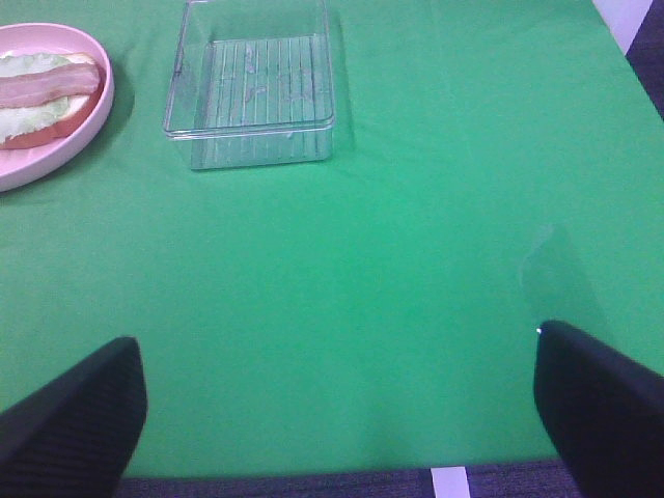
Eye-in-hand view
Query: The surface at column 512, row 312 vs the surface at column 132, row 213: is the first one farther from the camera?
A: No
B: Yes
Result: A
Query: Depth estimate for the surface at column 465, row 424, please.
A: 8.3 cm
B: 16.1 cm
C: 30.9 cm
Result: C
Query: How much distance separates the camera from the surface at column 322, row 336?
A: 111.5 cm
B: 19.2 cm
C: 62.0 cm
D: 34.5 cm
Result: D
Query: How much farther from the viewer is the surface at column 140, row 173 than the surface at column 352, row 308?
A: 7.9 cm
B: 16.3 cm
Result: A
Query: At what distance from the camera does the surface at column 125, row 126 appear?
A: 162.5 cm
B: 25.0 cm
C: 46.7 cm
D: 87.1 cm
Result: C
